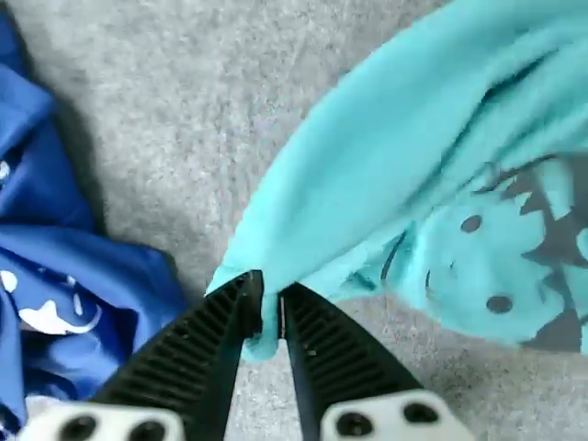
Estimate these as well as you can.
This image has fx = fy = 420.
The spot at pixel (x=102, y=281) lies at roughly 196 millimeters from the camera.
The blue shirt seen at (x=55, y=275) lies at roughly 202 millimeters from the camera.
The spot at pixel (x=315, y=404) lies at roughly 81 millimeters from the camera.
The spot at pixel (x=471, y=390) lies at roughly 254 millimeters from the camera.
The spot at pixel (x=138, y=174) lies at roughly 223 millimeters from the camera.
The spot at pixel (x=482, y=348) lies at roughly 245 millimeters from the camera.
